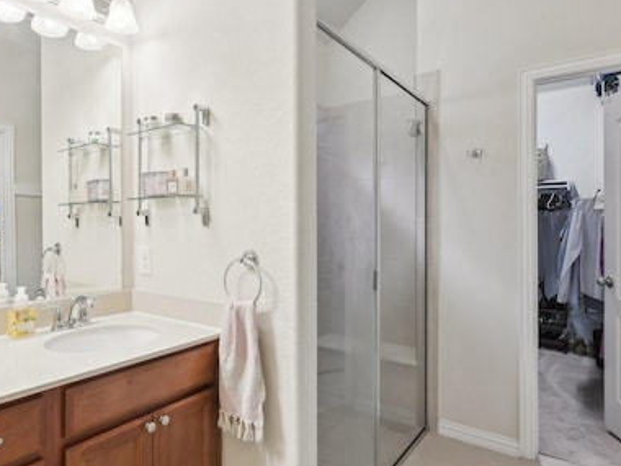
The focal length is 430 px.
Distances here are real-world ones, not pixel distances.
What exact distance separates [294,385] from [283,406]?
92 millimetres

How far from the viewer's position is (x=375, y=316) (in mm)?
2267

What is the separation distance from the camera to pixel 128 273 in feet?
6.31

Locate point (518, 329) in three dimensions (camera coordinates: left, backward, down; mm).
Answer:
(-1122, -2649, 532)

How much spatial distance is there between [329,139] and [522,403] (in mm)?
1896

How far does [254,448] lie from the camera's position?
157 cm

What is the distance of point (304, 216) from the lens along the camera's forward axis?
150 centimetres

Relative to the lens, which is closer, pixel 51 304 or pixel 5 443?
pixel 5 443

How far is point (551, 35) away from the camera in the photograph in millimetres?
2554

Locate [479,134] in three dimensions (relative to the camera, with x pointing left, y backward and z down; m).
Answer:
(-0.96, -2.74, -0.58)

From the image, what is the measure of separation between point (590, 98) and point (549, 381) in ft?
9.47

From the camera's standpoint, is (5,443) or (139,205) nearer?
(5,443)

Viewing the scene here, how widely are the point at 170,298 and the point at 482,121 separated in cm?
207

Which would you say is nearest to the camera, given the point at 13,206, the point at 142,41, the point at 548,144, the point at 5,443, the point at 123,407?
the point at 5,443

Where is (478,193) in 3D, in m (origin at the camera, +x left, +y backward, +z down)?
(-0.95, -2.75, -0.24)

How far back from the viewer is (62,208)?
5.63 feet

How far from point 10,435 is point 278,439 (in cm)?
86

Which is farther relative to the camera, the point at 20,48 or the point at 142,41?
the point at 142,41

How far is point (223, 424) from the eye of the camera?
155cm

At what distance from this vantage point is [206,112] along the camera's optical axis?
166 centimetres

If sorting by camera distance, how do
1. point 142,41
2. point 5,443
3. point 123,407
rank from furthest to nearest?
point 142,41 → point 123,407 → point 5,443

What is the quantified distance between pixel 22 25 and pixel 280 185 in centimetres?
124

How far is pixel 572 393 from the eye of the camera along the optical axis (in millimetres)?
3756
